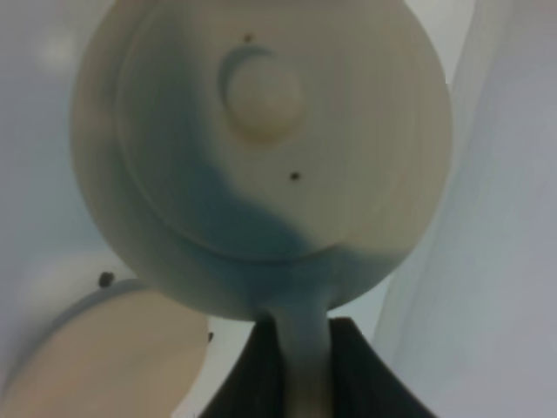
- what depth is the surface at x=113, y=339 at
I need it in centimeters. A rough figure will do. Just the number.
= 26
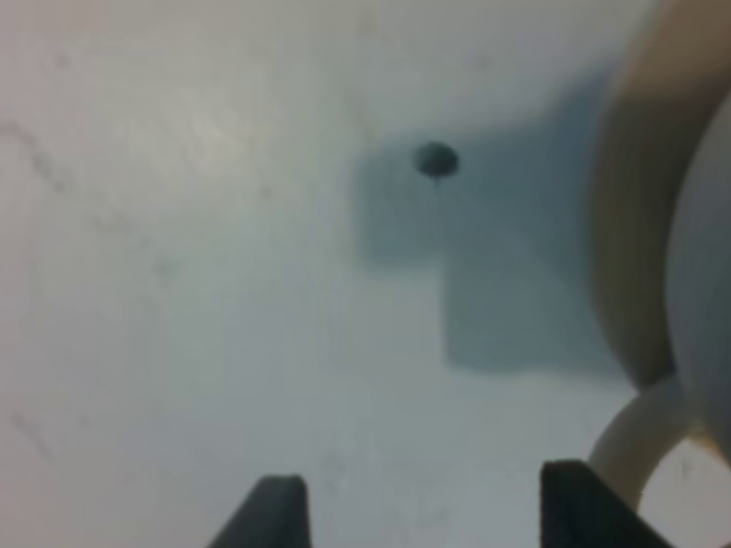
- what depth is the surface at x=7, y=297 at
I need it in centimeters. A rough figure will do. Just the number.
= 18
